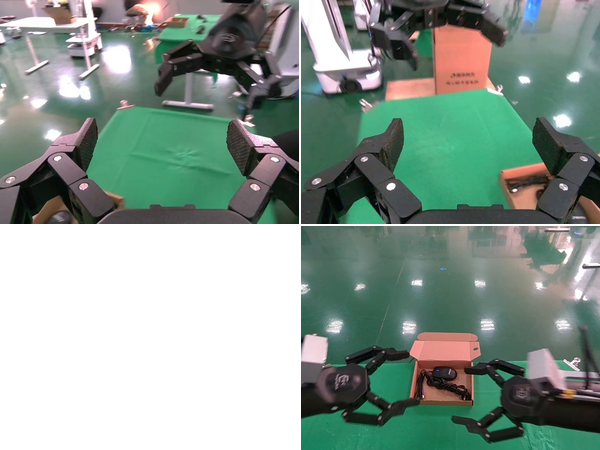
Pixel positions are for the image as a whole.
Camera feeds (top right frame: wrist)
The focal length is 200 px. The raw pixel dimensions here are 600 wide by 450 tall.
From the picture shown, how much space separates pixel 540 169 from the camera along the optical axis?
0.576 m

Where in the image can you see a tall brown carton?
(460, 58)

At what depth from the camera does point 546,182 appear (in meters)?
0.565

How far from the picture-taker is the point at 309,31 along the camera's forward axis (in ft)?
5.740

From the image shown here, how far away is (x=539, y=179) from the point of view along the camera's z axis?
56.9cm

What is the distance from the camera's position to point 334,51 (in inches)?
75.26
